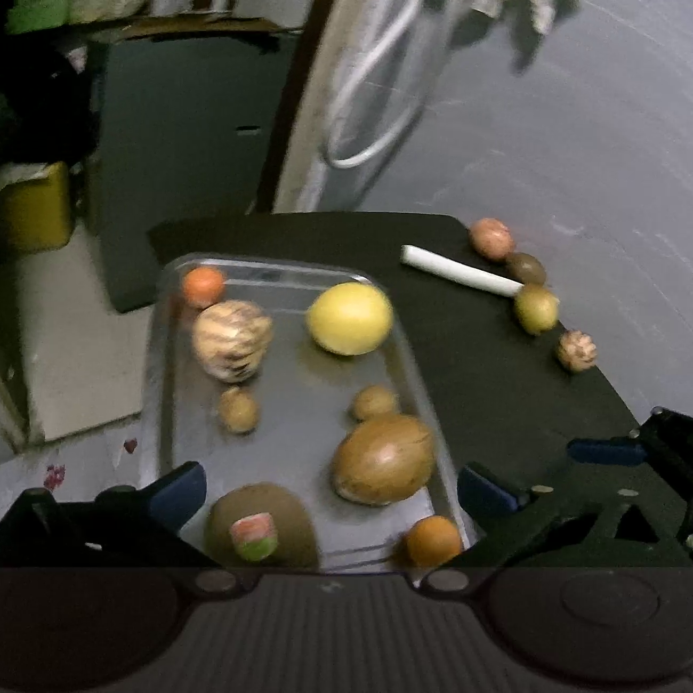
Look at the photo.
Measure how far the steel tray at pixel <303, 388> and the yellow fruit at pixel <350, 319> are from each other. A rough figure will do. 6cm
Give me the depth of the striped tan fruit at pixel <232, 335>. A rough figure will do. 25cm
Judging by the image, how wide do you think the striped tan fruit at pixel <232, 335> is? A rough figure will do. 5cm
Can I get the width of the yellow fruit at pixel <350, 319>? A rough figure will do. 7cm
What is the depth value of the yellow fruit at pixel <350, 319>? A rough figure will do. 29cm
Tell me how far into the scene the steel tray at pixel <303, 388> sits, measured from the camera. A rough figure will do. 30cm
